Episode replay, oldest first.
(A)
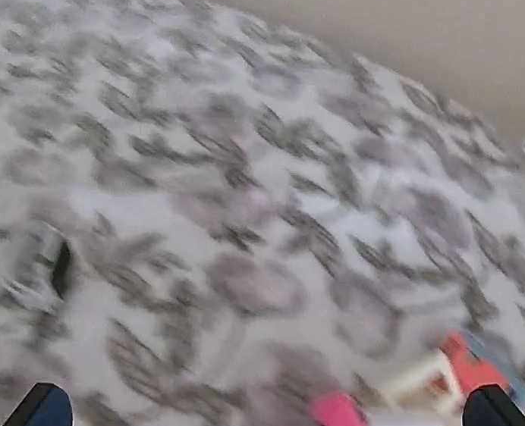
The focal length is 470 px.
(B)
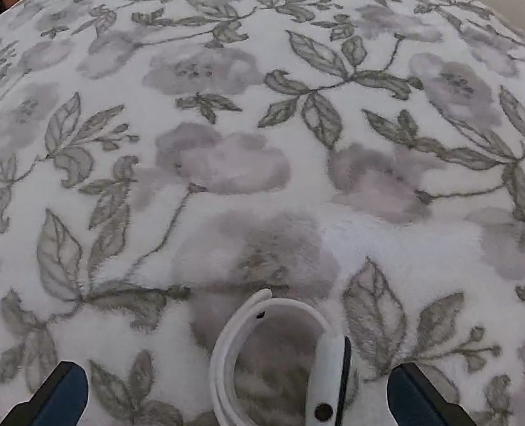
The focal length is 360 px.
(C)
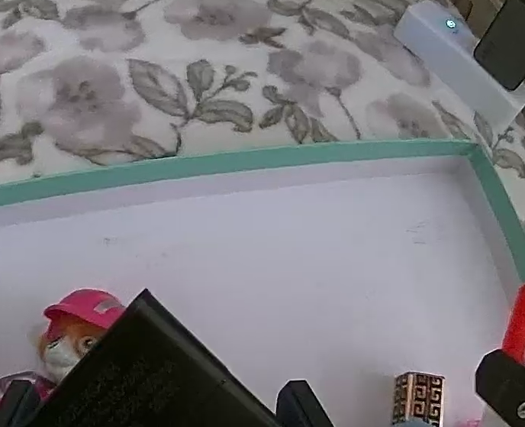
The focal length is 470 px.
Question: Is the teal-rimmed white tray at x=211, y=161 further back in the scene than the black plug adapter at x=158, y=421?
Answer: Yep

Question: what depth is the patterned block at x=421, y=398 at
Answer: Estimated at 19.1 centimetres.

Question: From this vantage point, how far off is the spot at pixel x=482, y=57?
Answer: About 31.0 centimetres from the camera.

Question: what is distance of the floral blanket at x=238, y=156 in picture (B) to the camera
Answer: That's 17.6 centimetres.

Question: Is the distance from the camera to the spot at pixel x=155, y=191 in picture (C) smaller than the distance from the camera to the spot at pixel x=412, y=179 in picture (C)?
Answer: Yep

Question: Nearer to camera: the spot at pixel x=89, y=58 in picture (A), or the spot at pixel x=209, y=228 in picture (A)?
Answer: Going with the spot at pixel x=209, y=228 in picture (A).

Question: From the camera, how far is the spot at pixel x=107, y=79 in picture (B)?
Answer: Roughly 21.5 centimetres from the viewpoint.

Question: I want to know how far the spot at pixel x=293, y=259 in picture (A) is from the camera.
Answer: About 32.1 centimetres from the camera.

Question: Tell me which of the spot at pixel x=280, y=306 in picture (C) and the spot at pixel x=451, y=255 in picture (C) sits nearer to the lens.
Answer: Going with the spot at pixel x=280, y=306 in picture (C).

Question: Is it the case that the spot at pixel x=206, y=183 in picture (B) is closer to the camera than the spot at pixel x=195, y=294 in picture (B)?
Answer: Nope

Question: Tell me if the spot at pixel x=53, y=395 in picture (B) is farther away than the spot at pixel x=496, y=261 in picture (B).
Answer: Nope

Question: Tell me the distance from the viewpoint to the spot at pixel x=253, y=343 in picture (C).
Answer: 20.3 centimetres.

